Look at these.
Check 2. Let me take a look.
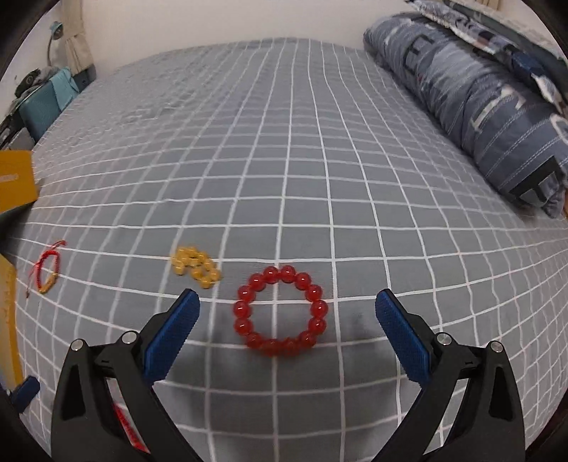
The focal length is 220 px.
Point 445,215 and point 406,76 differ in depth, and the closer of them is point 445,215.
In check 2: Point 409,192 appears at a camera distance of 25 cm.
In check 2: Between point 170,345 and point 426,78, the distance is 68 cm.
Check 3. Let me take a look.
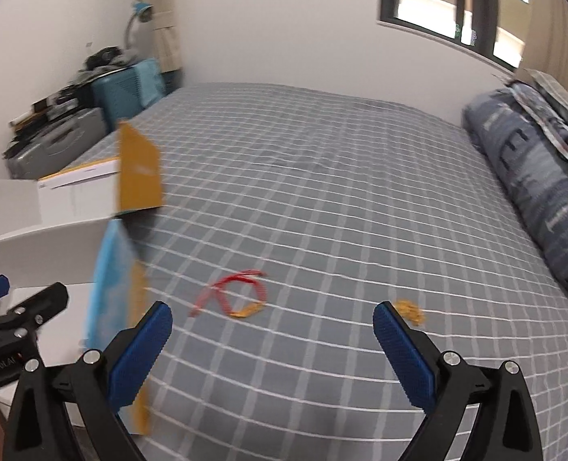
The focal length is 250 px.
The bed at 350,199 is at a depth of 51 cm.
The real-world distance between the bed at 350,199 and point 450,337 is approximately 33 cm.
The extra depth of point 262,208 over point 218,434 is 28 cm.
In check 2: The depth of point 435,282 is 18 cm.
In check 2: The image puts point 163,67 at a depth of 56 cm.
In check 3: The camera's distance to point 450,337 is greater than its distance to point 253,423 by 7 cm.
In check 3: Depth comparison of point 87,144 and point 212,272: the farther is point 87,144.
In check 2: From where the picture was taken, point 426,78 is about 38 cm away.
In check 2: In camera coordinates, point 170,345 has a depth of 7 cm.
